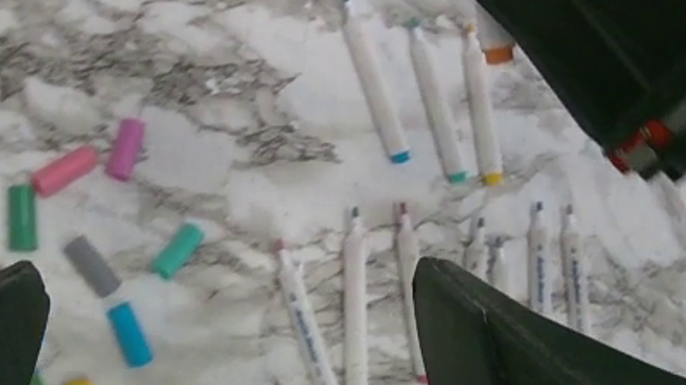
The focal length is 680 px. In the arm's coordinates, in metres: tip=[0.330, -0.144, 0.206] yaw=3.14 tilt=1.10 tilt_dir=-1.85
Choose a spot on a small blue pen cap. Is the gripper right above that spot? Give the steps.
Small blue pen cap: at (122, 318)
Going straight down, the gripper lands at: (46, 287)
Error right in the image ~ 0.036 m
Error up in the image ~ -0.015 m
Image right, in the arm's axes = (cos(yaw), sin(yaw)) = (cos(3.14), sin(3.14)) = (-1.000, 0.002)
Image up, in the arm's axes = (-sin(yaw), cos(yaw)) = (-0.002, -1.000)
Move = error right * image right + error up * image up = 0.036 * (-1.000, 0.002) + (-0.015) * (-0.002, -1.000) = (-0.036, 0.015) m
New position = tip + move = (0.330, -0.144) + (-0.036, 0.015) = (0.294, -0.129) m
Length of the move = sqrt((-0.036)**2 + 0.015**2) = 0.039 m
Lined up (within 0.02 m)? 0.039 >= 0.02, so no
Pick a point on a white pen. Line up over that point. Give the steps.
White pen: at (375, 86)
Going straight down, the gripper lands at: (46, 287)
Error right in the image ~ 0.192 m
Error up in the image ~ 0.123 m
Image right, in the arm's axes = (cos(yaw), sin(yaw)) = (cos(3.14), sin(3.14)) = (-1.000, 0.002)
Image up, in the arm's axes = (-sin(yaw), cos(yaw)) = (-0.002, -1.000)
Move = error right * image right + error up * image up = 0.192 * (-1.000, 0.002) + 0.123 * (-0.002, -1.000) = (-0.192, -0.123) m
New position = tip + move = (0.330, -0.144) + (-0.192, -0.123) = (0.138, -0.267) m
Length of the move = sqrt((-0.192)**2 + (-0.123)**2) = 0.228 m
Already lined up (within 0.02 m)? 0.228 >= 0.02, so no
